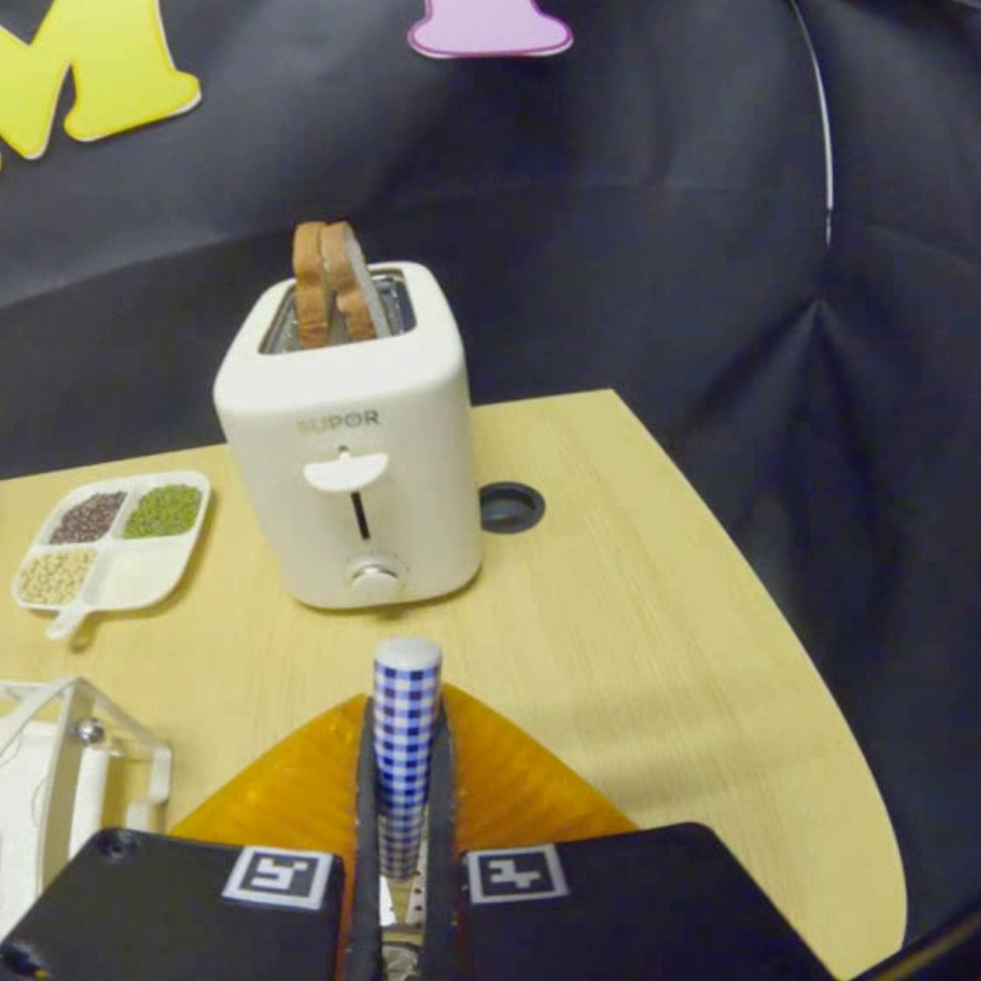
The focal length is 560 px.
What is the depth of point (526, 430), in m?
0.459
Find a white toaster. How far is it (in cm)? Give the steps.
Pixel: (341, 414)
Endpoints: (236, 462), (468, 419)
Span in the image = sqrt((468 - 236)**2 + (462 - 419)**2) = 236 px
Actual span ~ 10.7 cm
Distance from the camera = focal length * actual span / span in the image = 560 * 10.7 / 236 = 25.4 cm
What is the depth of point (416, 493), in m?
0.258
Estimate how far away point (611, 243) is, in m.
0.506
